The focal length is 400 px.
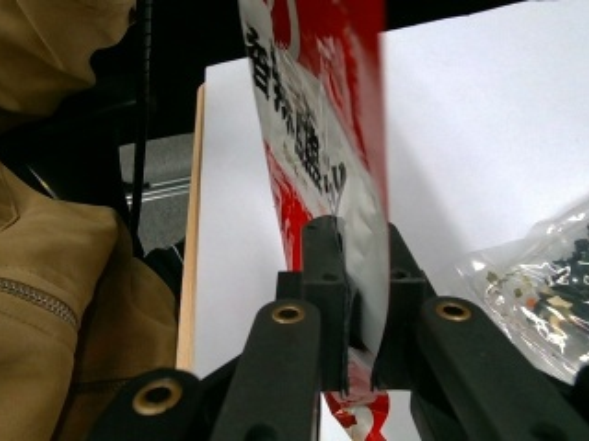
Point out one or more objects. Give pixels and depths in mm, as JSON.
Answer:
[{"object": "printed panel", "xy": [335, 184], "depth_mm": 88}]

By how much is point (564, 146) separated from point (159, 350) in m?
0.318

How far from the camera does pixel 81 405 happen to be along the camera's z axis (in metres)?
0.213

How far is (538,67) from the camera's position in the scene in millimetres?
364

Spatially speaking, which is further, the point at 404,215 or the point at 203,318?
the point at 404,215

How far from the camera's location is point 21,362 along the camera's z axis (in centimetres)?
17.3

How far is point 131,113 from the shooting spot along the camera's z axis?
411 mm

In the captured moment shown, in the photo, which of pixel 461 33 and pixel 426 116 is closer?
pixel 426 116

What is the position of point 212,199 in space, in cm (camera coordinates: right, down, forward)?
(-6.3, -1.6, 31.3)

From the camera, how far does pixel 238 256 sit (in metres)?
0.267

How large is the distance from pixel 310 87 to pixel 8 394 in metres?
0.180

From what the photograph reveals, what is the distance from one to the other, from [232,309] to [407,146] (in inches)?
7.33

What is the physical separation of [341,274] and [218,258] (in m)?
0.199

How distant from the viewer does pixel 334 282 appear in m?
0.078

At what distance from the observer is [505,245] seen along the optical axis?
232 millimetres

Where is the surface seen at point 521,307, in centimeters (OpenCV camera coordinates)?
(11.1, 4.3, 19.0)

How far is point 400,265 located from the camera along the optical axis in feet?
0.276

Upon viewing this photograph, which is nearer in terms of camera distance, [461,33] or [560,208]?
[560,208]
